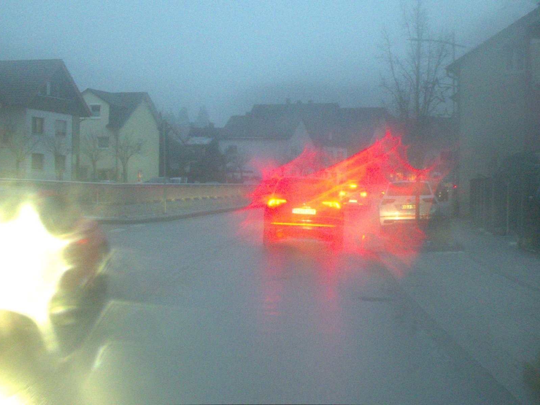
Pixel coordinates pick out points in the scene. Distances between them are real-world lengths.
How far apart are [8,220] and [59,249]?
24.8 inches

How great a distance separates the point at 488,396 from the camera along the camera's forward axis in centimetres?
829

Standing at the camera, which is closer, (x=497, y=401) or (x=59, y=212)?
(x=497, y=401)

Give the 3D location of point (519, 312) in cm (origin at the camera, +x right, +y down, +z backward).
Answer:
(282, 123, -1306)

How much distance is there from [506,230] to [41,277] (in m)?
24.3

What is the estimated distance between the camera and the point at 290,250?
24981 millimetres

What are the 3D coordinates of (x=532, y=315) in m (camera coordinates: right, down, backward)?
(2.92, 1.25, -12.91)

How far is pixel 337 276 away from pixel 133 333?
14.0 meters

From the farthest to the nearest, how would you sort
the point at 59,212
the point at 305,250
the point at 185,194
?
the point at 185,194 → the point at 305,250 → the point at 59,212

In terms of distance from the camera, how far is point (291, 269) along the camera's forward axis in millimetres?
24888

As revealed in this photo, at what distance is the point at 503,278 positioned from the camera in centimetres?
1767

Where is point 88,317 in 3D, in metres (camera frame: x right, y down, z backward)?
(-1.85, 1.17, -11.79)

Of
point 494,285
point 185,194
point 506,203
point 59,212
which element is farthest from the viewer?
point 185,194

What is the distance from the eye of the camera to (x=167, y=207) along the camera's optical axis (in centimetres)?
3981

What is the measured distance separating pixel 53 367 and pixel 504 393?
13.3 ft

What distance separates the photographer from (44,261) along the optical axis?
1073 centimetres

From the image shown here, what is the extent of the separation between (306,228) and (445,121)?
4274mm

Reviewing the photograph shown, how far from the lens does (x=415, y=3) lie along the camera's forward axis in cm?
2617

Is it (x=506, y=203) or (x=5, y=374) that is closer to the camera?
(x=5, y=374)

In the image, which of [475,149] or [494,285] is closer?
[494,285]

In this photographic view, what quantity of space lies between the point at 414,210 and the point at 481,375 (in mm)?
25549

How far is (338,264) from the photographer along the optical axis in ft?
81.3

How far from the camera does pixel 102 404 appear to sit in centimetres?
751
